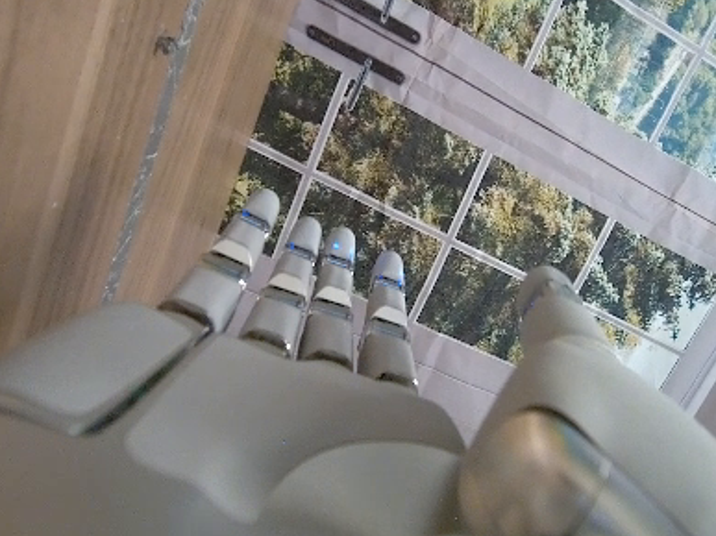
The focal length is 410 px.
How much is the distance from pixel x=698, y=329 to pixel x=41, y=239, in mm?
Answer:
~756 mm
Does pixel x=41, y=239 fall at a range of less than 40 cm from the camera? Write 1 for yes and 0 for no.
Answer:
1
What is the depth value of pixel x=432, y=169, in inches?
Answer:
~20.4 in
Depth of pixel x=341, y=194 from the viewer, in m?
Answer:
~0.526 m
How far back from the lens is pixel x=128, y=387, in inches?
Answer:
~2.5 in
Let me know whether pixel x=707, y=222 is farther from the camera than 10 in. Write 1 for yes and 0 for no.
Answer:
1
